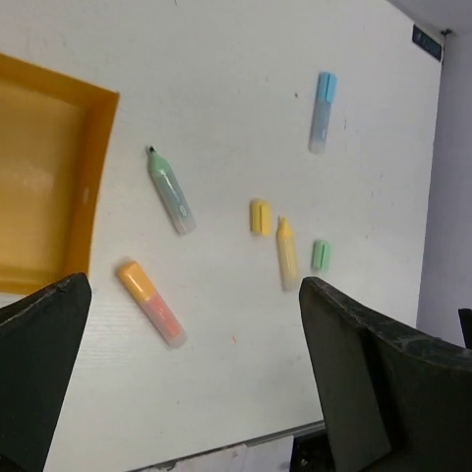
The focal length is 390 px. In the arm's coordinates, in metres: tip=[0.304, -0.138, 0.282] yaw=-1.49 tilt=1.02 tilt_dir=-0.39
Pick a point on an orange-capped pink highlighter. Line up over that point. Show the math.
Orange-capped pink highlighter: pixel (132, 275)
Where the gripper would land: (37, 253)
Gap right in the picture ≈ 0.088 m
Gap up in the picture ≈ -0.025 m
Picture right, in the arm's axes = (cos(yaw), sin(yaw)) = (cos(-1.49), sin(-1.49)) = (0.081, -0.997)
Picture up, in the arm's axes = (-sin(yaw), cos(yaw)) = (0.997, 0.081)
Move = gap right × picture right + gap up × picture up = 0.088 × (0.081, -0.997) + (-0.025) × (0.997, 0.081) = (-0.018, -0.090) m
Target = tip + move = (0.304, -0.138) + (-0.018, -0.090) = (0.286, -0.228) m
Distance to move = √((-0.018)² + (-0.090)²) = 0.092 m
Lined up before the move (within 0.02 m)? 0.092 ≥ 0.02, so no
